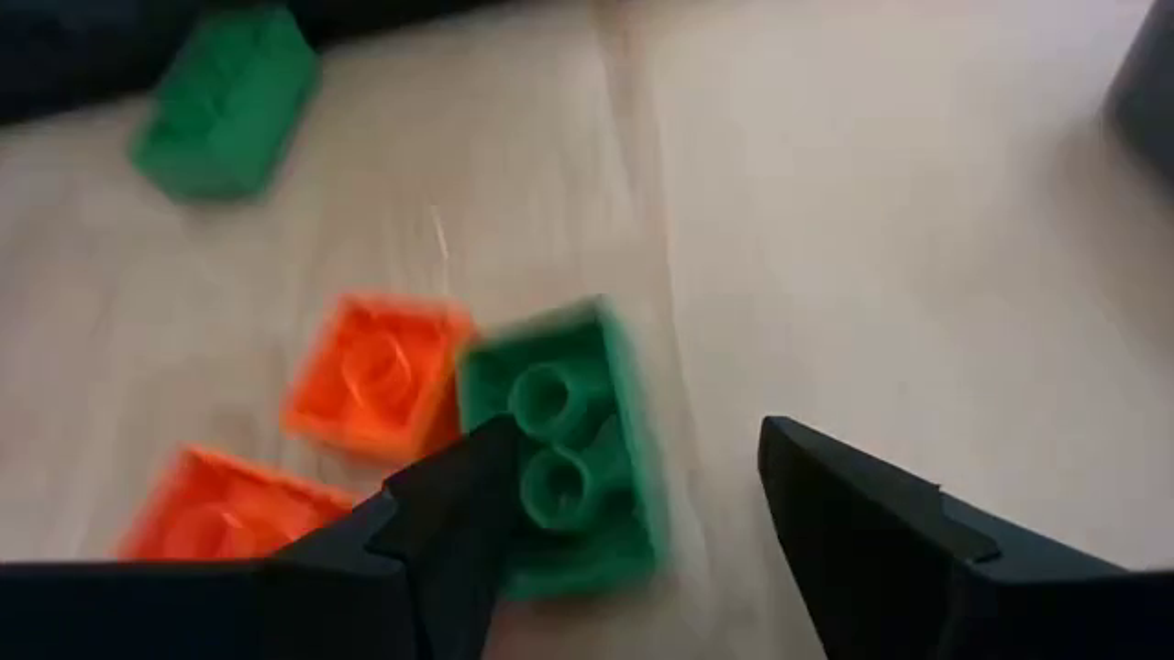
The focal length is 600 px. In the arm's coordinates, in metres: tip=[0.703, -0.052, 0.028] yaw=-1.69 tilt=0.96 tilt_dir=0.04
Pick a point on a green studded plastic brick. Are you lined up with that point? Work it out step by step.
Green studded plastic brick: pixel (243, 76)
Going straight down, the gripper lands at: (659, 468)
Error right in the image ~ -0.118 m
Error up in the image ~ 0.122 m
Image right, in the arm's axes = (cos(yaw), sin(yaw)) = (cos(-1.69), sin(-1.69)) = (-0.119, -0.993)
Image up, in the arm's axes = (-sin(yaw), cos(yaw)) = (0.993, -0.119)
Move = error right * image right + error up * image up = -0.118 * (-0.119, -0.993) + 0.122 * (0.993, -0.119) = (0.135, 0.103) m
Target = tip + move = (0.703, -0.052) + (0.135, 0.103) = (0.838, 0.051) m
Distance to move = sqrt(0.135**2 + 0.103**2) = 0.170 m
Lined up (within 0.02 m)? 0.170 >= 0.02, so no
